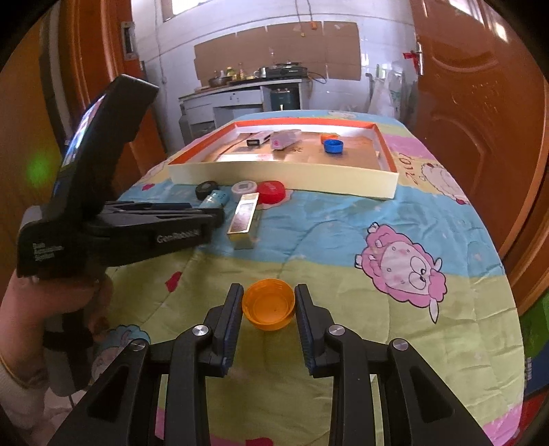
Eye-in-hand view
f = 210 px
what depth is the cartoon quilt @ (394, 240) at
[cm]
16.0 centimeters.
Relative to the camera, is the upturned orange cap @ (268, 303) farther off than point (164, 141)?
No.
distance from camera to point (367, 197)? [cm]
20.7 centimeters.
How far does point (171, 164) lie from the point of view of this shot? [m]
0.279 meters.
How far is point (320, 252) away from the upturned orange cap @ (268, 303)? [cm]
6.5 centimeters.
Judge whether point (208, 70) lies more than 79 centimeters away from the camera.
Yes.
